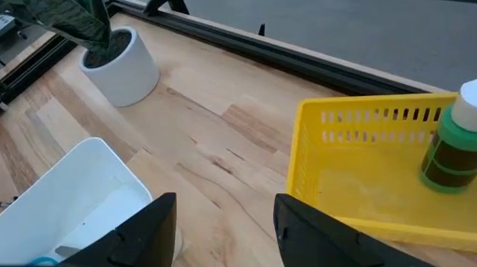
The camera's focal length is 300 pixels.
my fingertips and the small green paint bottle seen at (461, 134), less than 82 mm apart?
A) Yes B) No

B

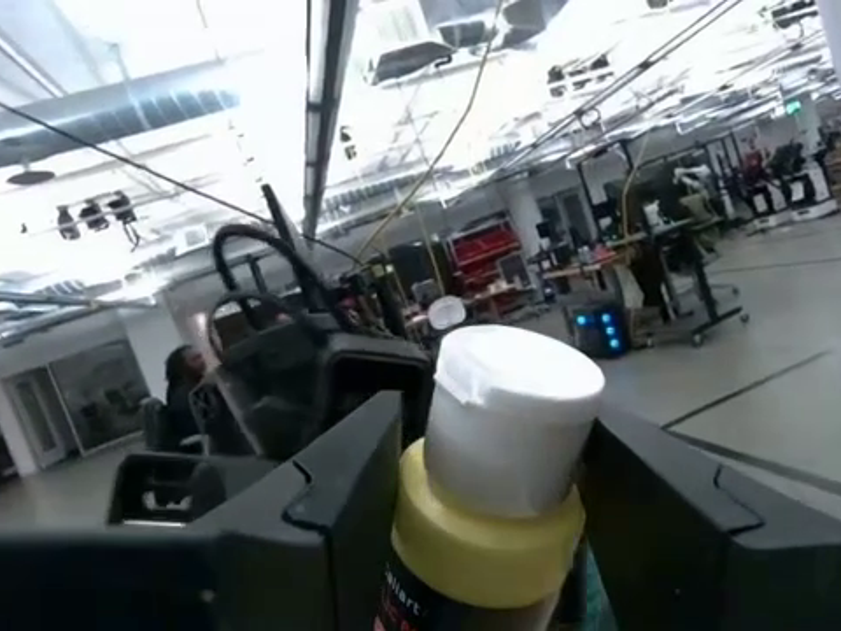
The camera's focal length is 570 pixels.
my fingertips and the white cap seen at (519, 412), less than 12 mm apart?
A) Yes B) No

B

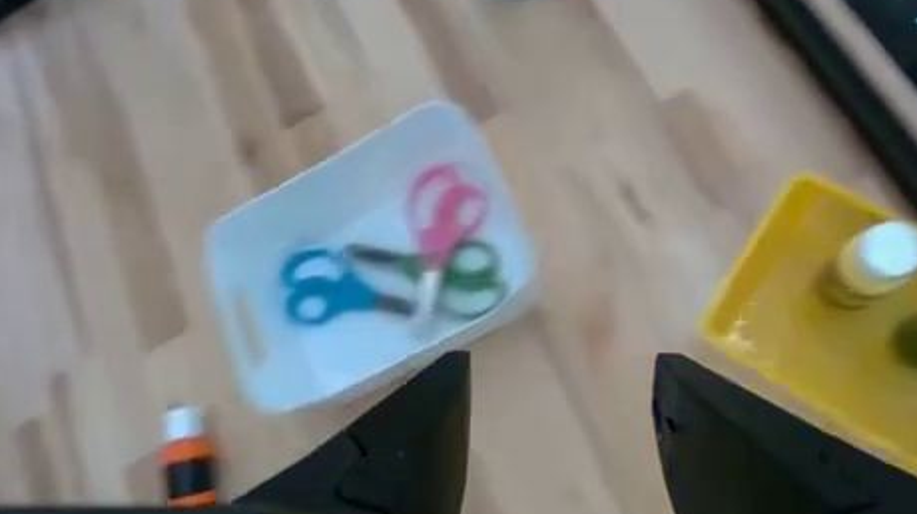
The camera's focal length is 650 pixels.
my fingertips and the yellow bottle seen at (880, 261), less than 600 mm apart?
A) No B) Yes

B

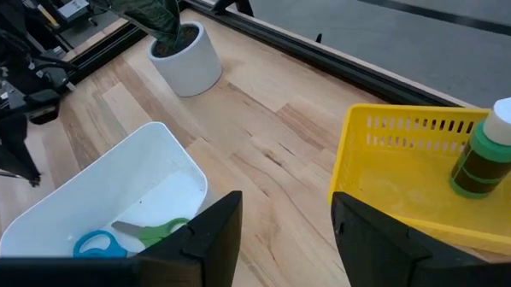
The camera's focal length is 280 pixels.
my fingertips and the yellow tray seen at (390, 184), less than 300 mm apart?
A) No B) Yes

B

